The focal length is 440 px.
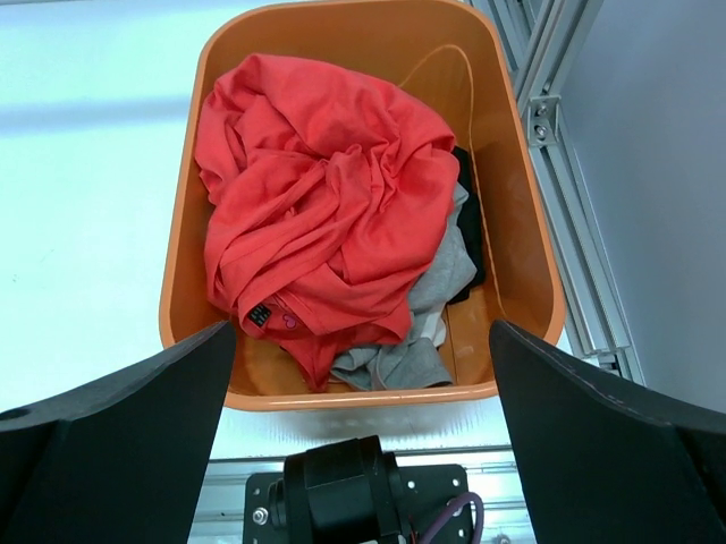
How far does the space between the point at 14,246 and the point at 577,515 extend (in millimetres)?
642

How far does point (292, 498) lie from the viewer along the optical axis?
0.890 feet

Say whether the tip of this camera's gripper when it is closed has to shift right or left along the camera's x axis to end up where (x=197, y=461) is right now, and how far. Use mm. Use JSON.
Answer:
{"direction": "left", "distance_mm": 43}

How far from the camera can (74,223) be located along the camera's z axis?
0.534 meters

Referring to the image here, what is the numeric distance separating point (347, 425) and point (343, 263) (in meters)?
0.180

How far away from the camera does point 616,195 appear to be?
1.493 feet

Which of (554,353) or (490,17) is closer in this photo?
(554,353)

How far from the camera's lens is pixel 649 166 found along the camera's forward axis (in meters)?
0.404

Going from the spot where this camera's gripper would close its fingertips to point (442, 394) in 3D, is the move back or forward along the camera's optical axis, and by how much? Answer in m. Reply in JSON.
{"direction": "forward", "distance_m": 0.116}

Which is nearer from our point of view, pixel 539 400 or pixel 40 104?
pixel 539 400

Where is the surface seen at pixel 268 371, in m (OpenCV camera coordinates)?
(-0.094, 0.091, 0.433)

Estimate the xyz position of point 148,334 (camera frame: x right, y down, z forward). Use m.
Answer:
(-0.232, 0.061, 0.471)

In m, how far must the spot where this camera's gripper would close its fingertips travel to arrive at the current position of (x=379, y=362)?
0.238

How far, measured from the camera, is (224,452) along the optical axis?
0.419 metres

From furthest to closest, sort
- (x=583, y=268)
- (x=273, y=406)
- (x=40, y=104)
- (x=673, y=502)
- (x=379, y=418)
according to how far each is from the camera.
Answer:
(x=40, y=104)
(x=583, y=268)
(x=379, y=418)
(x=273, y=406)
(x=673, y=502)

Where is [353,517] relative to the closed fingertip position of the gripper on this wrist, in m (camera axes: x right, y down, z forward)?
(-0.005, 0.126, 0.113)

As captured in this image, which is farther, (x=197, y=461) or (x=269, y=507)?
(x=269, y=507)

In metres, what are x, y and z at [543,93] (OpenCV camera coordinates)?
(0.203, -0.208, 0.495)

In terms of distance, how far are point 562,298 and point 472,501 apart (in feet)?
0.657

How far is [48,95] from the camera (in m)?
0.627

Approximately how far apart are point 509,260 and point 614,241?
16.6 centimetres

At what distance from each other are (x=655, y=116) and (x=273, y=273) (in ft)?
1.190

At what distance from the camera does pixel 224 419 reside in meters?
0.432

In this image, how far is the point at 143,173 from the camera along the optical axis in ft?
1.840

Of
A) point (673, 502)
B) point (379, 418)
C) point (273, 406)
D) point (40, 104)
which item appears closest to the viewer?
point (673, 502)

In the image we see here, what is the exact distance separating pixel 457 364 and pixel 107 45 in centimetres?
69.1

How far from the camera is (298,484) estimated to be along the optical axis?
27.6cm
